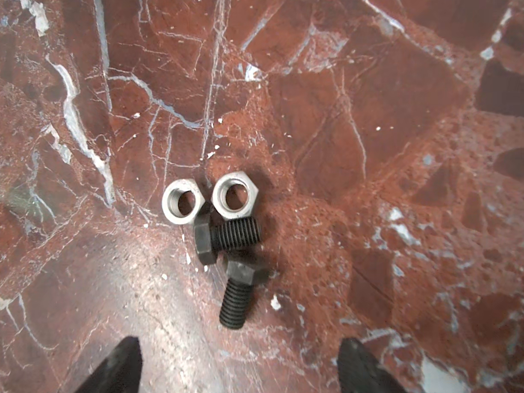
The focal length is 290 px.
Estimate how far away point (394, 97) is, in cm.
15.3
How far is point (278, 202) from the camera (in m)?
0.159
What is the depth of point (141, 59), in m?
0.198
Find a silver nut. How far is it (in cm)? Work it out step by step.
Position in the image: (236, 178)
Edge pixels: (212, 199), (258, 191)
Size in pixels = √((258 - 212)² + (199 - 191)²) = 47 px
Real size ≈ 2.5 cm
Distance = focal length × real size / size in pixels = 290 × 2.5 / 47 = 15.4 cm
